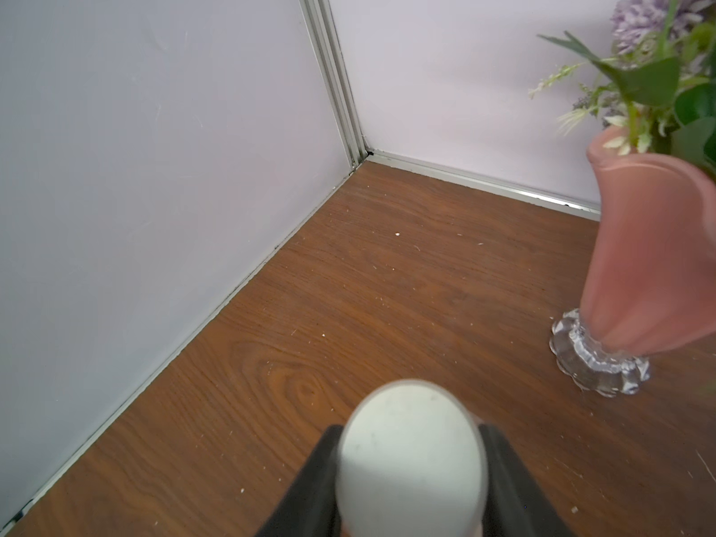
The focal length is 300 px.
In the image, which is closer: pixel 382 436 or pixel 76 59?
pixel 382 436

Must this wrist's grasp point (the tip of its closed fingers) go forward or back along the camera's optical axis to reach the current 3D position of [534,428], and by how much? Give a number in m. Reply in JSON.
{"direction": "forward", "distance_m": 0.176}

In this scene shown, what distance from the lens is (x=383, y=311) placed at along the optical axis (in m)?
0.39

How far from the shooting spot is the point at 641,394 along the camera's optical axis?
26.1 centimetres

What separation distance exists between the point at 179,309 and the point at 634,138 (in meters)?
0.50

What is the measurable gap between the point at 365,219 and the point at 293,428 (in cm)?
30.8

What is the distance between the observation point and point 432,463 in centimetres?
8.0

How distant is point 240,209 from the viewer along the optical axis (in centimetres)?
47.0

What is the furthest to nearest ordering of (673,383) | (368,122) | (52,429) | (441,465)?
(368,122) → (52,429) → (673,383) → (441,465)

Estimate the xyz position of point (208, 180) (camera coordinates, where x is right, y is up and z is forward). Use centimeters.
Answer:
(-19.1, 10.8, 42.5)

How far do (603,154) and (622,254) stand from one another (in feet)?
0.19

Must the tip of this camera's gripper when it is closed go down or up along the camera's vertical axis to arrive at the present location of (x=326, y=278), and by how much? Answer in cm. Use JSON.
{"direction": "up", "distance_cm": 3.8}

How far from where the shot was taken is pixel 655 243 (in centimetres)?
13.6

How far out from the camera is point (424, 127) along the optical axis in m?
0.50

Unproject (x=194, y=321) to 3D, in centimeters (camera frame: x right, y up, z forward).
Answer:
(-22.5, -7.0, 45.9)

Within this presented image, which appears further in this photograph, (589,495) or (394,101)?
(394,101)

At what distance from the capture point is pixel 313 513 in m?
0.06

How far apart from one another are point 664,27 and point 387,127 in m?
0.45

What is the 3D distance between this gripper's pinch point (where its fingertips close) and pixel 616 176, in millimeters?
160

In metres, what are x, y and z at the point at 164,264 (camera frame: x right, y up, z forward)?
(-0.236, 0.005, 0.411)

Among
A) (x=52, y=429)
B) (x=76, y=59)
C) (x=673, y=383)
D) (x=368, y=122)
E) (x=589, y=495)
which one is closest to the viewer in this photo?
(x=589, y=495)

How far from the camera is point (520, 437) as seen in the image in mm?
268

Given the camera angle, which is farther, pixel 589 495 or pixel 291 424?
pixel 291 424

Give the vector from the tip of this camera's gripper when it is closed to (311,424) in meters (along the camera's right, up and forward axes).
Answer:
(-0.060, -0.101, 0.229)

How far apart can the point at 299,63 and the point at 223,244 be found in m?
0.28

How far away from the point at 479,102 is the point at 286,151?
0.30 meters

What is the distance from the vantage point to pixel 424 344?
0.35 m
